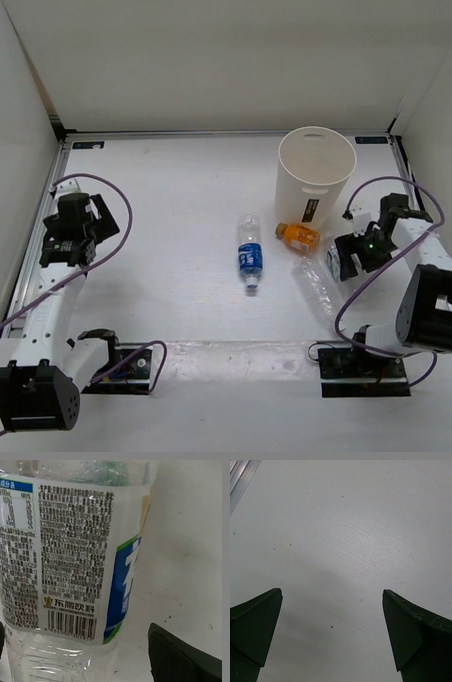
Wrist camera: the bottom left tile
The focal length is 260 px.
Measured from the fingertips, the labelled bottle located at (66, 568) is 0.06 m away.
